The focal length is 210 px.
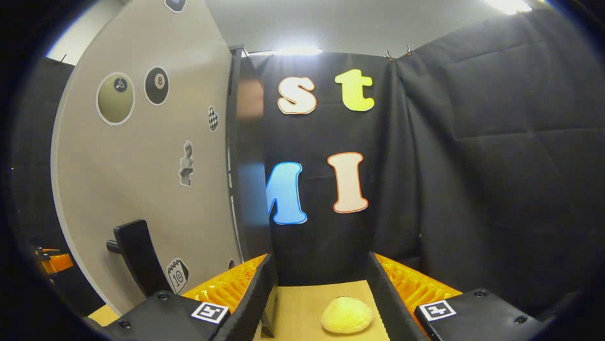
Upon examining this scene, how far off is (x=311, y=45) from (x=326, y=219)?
1.17 m

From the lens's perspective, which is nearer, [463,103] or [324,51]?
[463,103]

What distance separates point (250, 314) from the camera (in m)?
0.08

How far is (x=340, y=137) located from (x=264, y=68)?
0.58m

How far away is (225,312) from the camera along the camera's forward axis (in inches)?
2.53

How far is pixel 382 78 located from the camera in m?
0.98

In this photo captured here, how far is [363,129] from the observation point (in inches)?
37.11

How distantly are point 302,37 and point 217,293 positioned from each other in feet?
4.60

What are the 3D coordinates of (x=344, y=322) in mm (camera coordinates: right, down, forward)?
(113, 514, 445)

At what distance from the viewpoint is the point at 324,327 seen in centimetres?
46.5

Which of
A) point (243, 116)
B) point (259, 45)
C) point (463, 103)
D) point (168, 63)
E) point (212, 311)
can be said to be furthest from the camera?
point (259, 45)

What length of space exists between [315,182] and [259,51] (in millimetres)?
952

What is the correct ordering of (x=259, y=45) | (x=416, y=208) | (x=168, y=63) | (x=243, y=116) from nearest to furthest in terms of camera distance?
(x=168, y=63) → (x=243, y=116) → (x=416, y=208) → (x=259, y=45)

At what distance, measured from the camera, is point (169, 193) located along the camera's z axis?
186 mm

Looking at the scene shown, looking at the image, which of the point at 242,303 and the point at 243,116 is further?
the point at 243,116

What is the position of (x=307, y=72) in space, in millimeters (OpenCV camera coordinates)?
(20, -585, 978)

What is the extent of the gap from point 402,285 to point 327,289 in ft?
2.74

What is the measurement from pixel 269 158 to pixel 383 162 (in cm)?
52.3

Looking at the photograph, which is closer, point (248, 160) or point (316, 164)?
point (248, 160)

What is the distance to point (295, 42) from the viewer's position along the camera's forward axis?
3.553 ft

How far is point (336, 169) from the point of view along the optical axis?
917 mm

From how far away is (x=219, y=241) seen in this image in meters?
0.30

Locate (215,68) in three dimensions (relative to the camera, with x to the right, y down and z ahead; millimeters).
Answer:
(-155, -201, 297)
